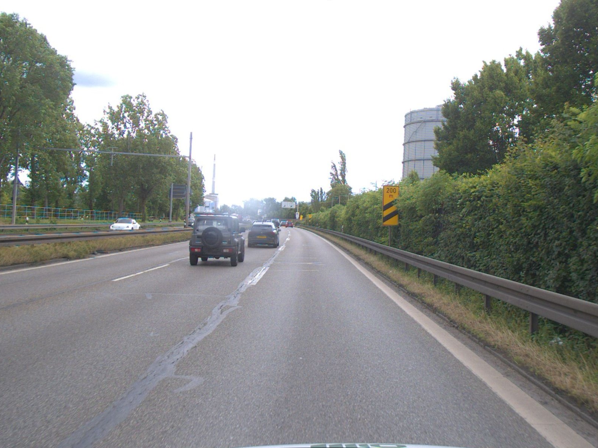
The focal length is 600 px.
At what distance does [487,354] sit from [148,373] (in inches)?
156

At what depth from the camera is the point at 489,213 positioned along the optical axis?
40.6 feet

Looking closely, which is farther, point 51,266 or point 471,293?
point 51,266

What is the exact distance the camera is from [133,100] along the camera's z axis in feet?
263

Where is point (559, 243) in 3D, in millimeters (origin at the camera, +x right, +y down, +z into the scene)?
(3775, 273, 8586)

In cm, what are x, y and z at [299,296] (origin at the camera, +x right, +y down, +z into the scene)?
(3, 147, 1291)

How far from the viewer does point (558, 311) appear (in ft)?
21.9

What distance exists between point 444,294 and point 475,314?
2.75 meters

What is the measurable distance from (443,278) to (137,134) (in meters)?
69.5

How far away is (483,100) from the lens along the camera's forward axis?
29426mm

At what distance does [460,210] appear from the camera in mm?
14567

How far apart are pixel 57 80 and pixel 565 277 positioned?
44738 mm

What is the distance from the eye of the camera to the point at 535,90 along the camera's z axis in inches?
738

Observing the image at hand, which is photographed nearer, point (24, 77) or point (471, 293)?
point (471, 293)

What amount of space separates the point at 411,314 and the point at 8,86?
127ft

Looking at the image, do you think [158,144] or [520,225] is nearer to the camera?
[520,225]

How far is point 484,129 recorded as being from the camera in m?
27.9

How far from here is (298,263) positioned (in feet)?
74.9

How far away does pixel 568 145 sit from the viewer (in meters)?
7.84

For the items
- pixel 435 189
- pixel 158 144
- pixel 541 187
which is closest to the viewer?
pixel 541 187

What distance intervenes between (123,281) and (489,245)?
8836mm

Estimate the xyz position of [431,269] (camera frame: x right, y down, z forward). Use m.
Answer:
(3.05, 1.00, 13.79)

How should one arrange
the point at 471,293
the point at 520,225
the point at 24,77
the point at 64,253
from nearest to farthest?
the point at 520,225 < the point at 471,293 < the point at 64,253 < the point at 24,77
